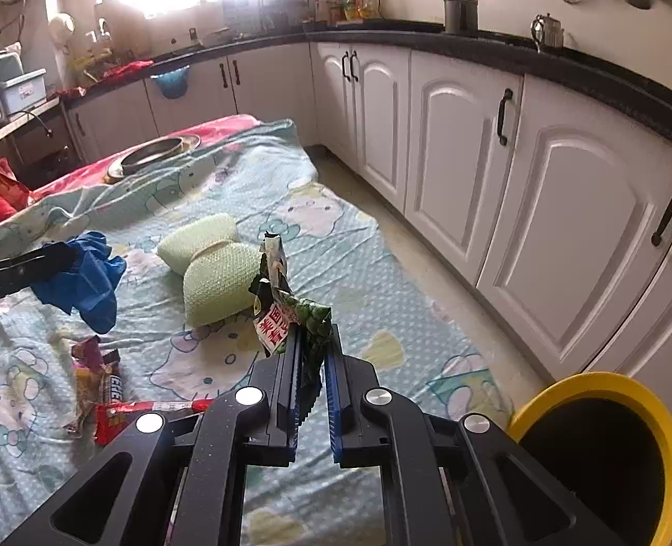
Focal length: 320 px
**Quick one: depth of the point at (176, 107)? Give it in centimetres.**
122.6

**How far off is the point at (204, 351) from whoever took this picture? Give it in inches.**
8.8

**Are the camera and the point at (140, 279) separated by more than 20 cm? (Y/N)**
Y

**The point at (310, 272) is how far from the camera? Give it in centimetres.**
27.9

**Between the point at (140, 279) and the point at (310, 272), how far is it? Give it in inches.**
6.9

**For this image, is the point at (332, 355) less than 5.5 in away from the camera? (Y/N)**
Y

